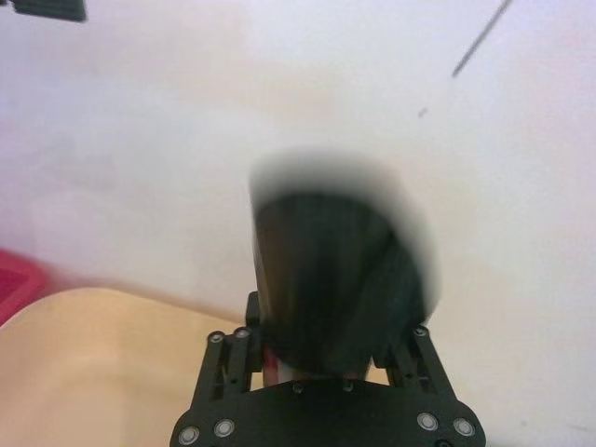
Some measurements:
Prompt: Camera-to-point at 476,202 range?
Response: 215 mm

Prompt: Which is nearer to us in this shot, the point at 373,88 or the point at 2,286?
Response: the point at 373,88

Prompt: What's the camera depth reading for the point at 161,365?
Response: 309 mm

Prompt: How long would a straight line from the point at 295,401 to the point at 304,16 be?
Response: 170 mm

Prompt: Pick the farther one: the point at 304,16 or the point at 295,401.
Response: the point at 304,16

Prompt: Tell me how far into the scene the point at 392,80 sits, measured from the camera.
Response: 187 mm

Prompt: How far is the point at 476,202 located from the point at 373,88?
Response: 91 mm

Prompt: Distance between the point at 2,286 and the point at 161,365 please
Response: 140 mm

